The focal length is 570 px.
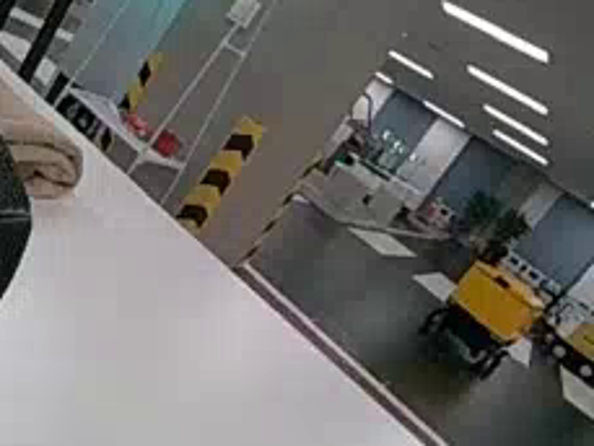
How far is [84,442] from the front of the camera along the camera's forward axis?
298 mm

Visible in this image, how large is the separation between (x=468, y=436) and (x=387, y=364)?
1.930 feet

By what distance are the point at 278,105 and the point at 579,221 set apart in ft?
23.10

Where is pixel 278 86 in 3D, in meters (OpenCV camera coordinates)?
(-0.084, -0.573, 2.370)

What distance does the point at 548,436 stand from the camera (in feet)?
14.57

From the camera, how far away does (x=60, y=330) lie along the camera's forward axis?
0.37m

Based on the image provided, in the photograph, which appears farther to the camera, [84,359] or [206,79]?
[206,79]

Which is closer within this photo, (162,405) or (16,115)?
(162,405)

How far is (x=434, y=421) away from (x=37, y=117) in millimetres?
3212

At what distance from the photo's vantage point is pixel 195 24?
8.322 feet

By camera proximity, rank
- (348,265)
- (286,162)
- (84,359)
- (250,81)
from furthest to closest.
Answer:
(348,265), (286,162), (250,81), (84,359)

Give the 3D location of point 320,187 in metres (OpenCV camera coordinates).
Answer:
(0.265, -0.446, 7.249)

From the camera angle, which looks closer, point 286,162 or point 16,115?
point 16,115

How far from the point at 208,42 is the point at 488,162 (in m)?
6.47

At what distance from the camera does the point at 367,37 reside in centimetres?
268.0

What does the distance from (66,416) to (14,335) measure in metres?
0.07

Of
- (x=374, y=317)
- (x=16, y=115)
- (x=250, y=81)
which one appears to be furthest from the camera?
(x=374, y=317)

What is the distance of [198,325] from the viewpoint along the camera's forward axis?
48.7 cm

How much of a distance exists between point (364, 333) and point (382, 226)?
4081mm

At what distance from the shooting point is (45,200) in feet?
1.68

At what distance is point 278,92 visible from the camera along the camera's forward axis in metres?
2.38

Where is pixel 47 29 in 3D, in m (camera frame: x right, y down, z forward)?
(-1.065, -0.829, 2.268)

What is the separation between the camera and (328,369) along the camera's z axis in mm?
575
